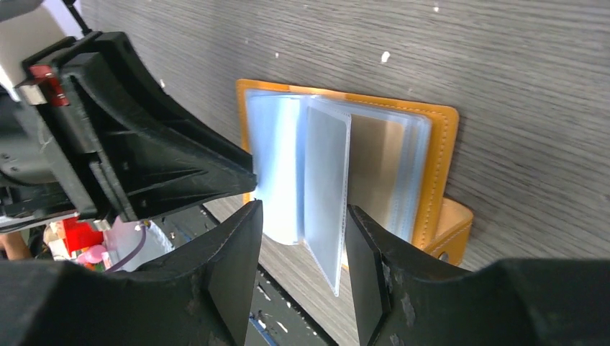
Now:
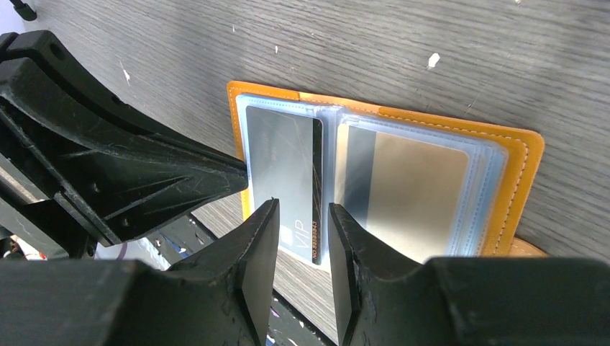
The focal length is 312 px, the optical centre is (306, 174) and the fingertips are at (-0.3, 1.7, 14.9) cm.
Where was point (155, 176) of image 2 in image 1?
[176, 165]
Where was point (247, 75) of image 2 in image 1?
[254, 76]
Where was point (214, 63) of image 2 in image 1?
[230, 69]
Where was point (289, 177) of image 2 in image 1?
[281, 161]
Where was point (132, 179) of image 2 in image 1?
[156, 166]
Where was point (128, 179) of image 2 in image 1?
[152, 165]
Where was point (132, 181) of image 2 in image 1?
[156, 167]
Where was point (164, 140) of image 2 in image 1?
[189, 132]
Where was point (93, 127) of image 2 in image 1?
[135, 113]
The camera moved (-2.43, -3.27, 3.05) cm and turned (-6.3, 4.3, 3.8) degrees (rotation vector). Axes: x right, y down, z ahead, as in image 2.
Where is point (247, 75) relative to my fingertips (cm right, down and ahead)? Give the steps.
Same point in image 1: (254, 76)
Lens distortion: small
With the camera's turn undone = (254, 76) rotated by (6.3, -4.3, -3.8) degrees = (219, 40)
Parallax in y = 40 - 75 = -35 px
Pixels from centre = 40 - 174 = -134 px
Depth = (focal length * move down - pixels from centre * move ahead) / parallax = (312 * (-3.27) - (-134) * 3.05) / (-35) = (-1020.24 - (-408.7)) / (-35) = -611.54 / (-35) = 17.5 cm
Right of the camera = (x - centre x) * depth / focal length = (247 - 306) * 17.5 / 312 = -3.3 cm
Down from the camera = (y - centre y) * depth / focal length = (75 - 174) * 17.5 / 312 = -5.6 cm
Offset = (right, down, depth) - fingertips = (-3.3, -5.6, 17.5) - (-0.3, 1.7, 14.9) = (-3.0, -7.3, 2.6) cm
If I closed now, would that point be between the fingertips? no
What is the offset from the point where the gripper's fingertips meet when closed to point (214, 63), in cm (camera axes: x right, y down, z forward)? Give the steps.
Same point in image 1: (230, 69)
Lens distortion: small
With the camera's turn undone = (230, 69) rotated by (6.3, -4.3, -3.8) degrees = (192, 33)
Parallax in y = 33 - 63 = -30 px
Pixels from centre = 33 - 174 = -141 px
Depth = (focal length * move down - pixels from centre * move ahead) / parallax = (312 * (-3.27) - (-141) * 3.05) / (-30) = (-1020.24 - (-430.05)) / (-30) = -590.19 / (-30) = 19.7 cm
Right of the camera = (x - centre x) * depth / focal length = (214 - 306) * 19.7 / 312 = -5.8 cm
Down from the camera = (y - centre y) * depth / focal length = (63 - 174) * 19.7 / 312 = -7.0 cm
Offset = (right, down, depth) - fingertips = (-5.8, -7.0, 19.7) - (-0.3, 1.7, 14.9) = (-5.5, -8.7, 4.8) cm
If I closed now, would that point be between the fingertips? no
